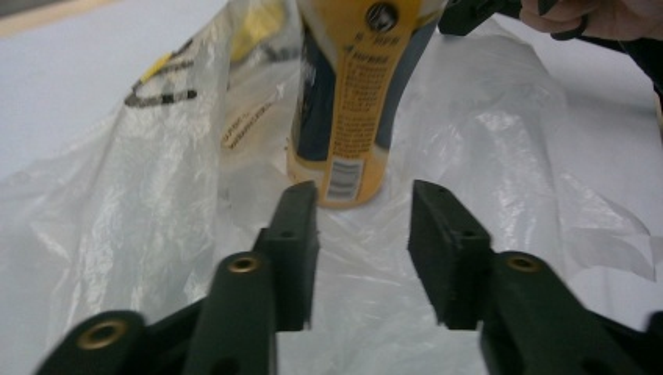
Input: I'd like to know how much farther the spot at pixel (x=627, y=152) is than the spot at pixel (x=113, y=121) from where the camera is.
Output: Approximately 5.0 cm
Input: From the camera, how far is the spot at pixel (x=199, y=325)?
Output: Approximately 5.6 cm
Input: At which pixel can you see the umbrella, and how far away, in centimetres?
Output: I can't see the umbrella here.
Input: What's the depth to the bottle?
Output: Approximately 14.3 cm
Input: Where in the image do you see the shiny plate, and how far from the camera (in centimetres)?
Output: I don't see the shiny plate anywhere in the frame.
